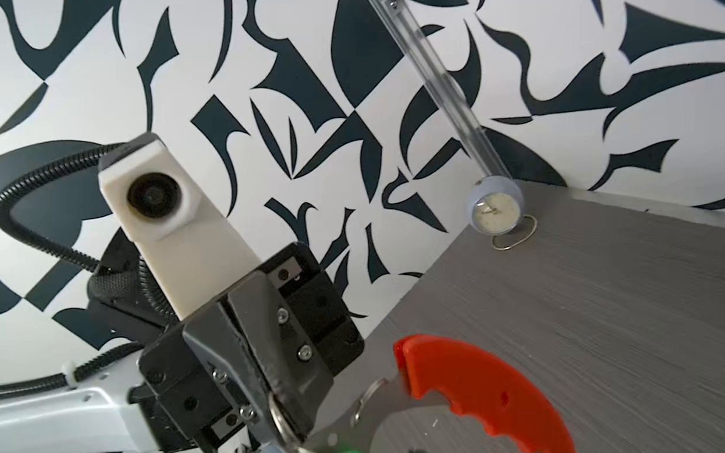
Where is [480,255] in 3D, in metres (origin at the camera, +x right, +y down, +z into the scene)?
(0.199, 0.048, 0.673)

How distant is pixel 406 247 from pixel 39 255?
63.0 centimetres

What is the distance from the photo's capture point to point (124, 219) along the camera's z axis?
0.161 metres

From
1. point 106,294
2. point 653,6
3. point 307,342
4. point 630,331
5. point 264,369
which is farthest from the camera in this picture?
point 630,331

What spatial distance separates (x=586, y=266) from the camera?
522 mm

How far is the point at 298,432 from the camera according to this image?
0.121 metres

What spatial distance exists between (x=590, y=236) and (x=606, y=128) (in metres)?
0.134

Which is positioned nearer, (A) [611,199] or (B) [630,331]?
(B) [630,331]

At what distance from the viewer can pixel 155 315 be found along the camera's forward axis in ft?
0.802

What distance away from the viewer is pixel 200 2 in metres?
0.598

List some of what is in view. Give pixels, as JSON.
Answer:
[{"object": "thin silver keyring", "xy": [497, 247]}]

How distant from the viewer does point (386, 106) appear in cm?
73.2

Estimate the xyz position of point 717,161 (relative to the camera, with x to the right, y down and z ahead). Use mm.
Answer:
(385, -65, 449)

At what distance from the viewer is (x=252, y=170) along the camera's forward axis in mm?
671

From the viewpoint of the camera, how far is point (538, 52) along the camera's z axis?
1.750ft

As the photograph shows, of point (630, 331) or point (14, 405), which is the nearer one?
point (14, 405)

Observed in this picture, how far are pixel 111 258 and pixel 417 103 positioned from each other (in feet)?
2.034

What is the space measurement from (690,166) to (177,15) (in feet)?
2.330
